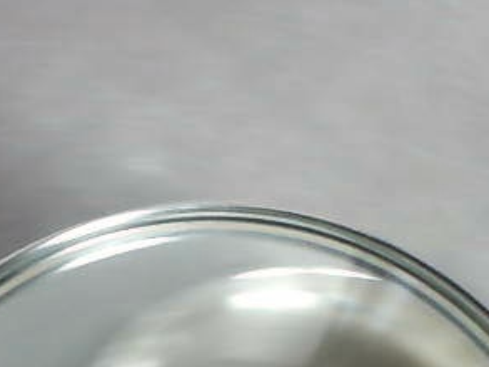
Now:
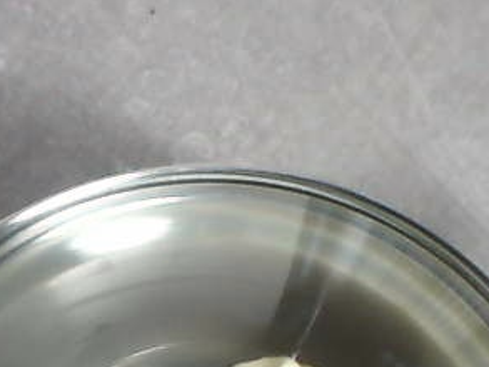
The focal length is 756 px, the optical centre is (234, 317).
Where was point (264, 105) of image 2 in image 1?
[338, 211]
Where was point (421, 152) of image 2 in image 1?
[457, 257]
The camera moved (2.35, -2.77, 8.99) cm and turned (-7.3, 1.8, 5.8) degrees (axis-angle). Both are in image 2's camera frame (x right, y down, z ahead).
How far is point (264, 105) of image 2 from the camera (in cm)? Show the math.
Match in image 1: (338, 211)
Lens distortion: small
With the camera's turn undone = (338, 211) rotated by (7.3, -1.8, -5.8) degrees = (300, 102)
Shift in x = 300 − 264 = 36 px
Pixels from centre = 300 − 234 = 66 px
Depth = (focal length × move right − pixels from centre × move ahead) ÷ shift = (756 × 2.35 − 66 × 8.99) ÷ 36 = (1776.6 − 593.34) ÷ 36 = 1183.26 ÷ 36 = 32.9 cm
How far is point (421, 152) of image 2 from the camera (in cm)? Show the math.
Match in image 1: (457, 257)
Lens distortion: small
With the camera's turn undone = (457, 257) rotated by (7.3, -1.8, -5.8) degrees = (423, 138)
Shift in y = 138 − 152 = -14 px
Pixels from centre = 138 − 317 = -179 px
Depth = (focal length × move down − pixels from centre × move ahead) ÷ shift = (756 × (-2.77) − (-179) × 8.99) ÷ (-14) = (-2094.12 − (-1609.21)) ÷ (-14) = -484.91 ÷ (-14) = 34.6 cm
